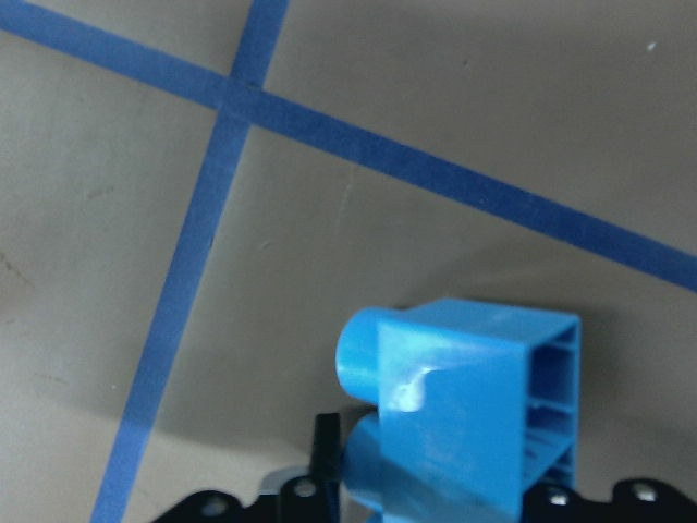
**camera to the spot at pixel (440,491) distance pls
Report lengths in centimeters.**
11.8 centimeters

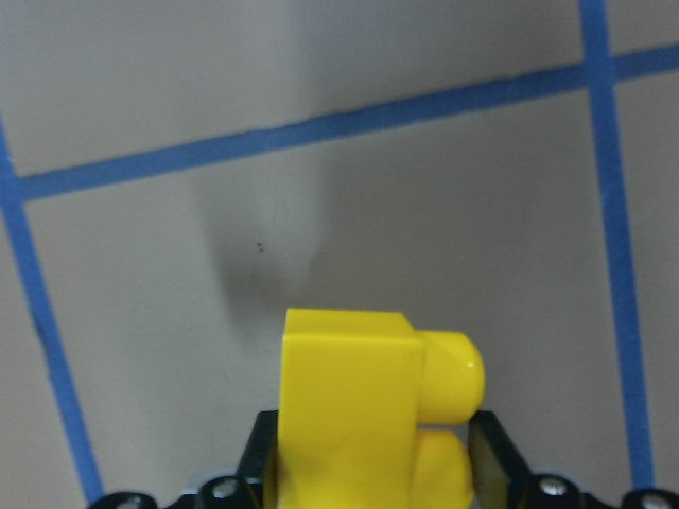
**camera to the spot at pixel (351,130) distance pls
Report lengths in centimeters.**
19.8 centimeters

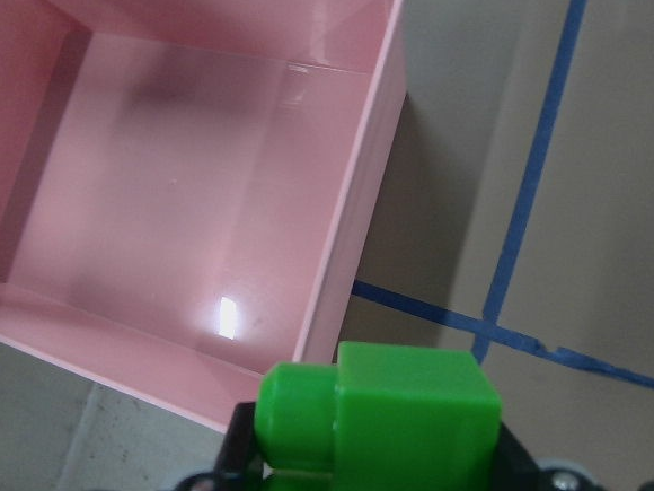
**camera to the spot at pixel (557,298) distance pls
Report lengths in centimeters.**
31.6 centimeters

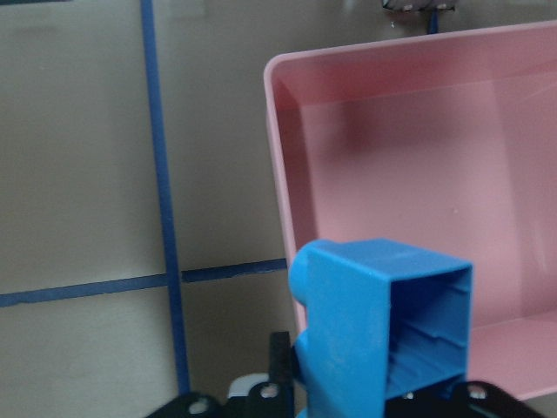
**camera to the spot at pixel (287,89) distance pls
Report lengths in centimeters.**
29.8 centimeters

